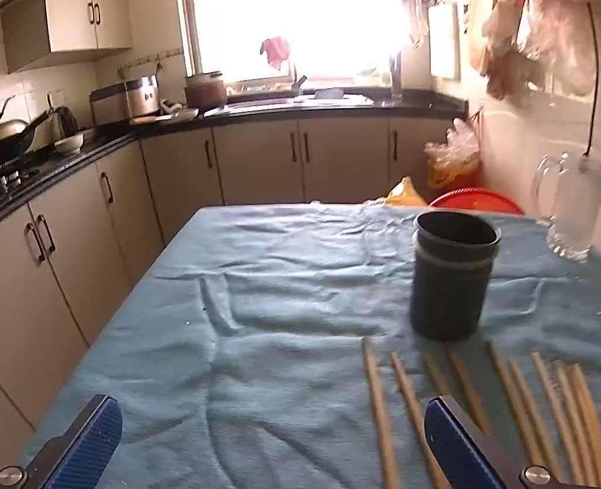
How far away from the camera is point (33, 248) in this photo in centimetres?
84.7

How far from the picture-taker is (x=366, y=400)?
26.0 cm

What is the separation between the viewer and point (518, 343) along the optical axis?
303mm

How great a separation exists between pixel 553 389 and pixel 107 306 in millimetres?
1398

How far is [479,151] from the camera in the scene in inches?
48.75

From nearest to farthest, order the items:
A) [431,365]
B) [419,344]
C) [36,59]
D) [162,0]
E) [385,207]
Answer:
[431,365] < [419,344] < [385,207] < [36,59] < [162,0]

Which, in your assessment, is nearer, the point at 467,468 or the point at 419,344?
the point at 467,468

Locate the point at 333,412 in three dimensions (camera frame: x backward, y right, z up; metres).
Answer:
(-0.252, 0.027, -0.126)

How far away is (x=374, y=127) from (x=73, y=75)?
1.67 meters

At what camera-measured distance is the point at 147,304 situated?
381 millimetres

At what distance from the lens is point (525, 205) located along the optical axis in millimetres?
918

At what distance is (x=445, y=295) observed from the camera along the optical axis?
29.4 centimetres

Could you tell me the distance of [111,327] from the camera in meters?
0.34

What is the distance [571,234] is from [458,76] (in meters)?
1.19

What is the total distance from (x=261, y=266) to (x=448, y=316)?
23.6 centimetres

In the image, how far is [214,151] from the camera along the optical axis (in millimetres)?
1511

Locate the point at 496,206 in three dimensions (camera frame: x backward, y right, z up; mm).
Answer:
(-903, 550, 121)

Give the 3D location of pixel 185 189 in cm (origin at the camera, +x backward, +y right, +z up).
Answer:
(-160.4, -52.7, 26.6)

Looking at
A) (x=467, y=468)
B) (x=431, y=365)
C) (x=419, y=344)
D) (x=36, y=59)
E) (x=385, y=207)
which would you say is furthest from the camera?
(x=36, y=59)

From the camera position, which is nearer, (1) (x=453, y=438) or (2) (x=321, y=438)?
(1) (x=453, y=438)

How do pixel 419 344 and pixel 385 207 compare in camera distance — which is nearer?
pixel 419 344

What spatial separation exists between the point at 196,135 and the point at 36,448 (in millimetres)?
1449

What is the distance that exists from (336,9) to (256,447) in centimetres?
211.5
